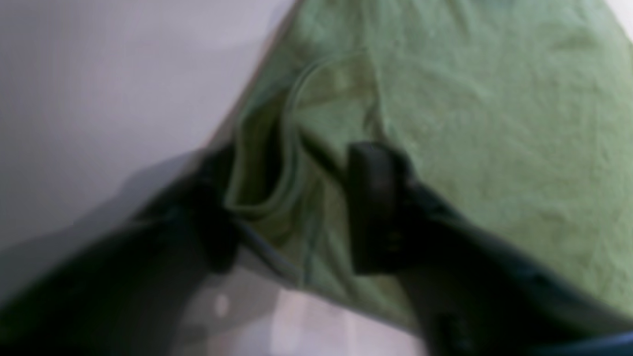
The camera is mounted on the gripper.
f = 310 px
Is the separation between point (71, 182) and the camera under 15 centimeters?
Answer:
yes
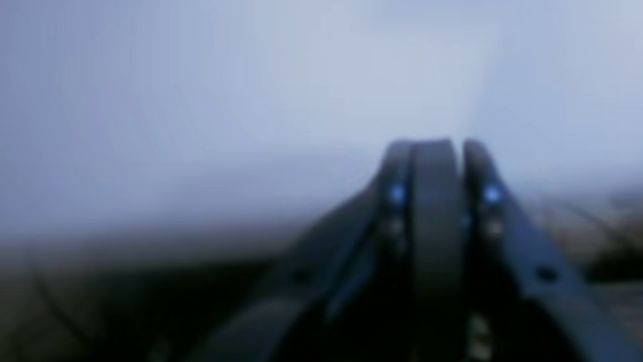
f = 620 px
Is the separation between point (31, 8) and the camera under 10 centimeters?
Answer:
no
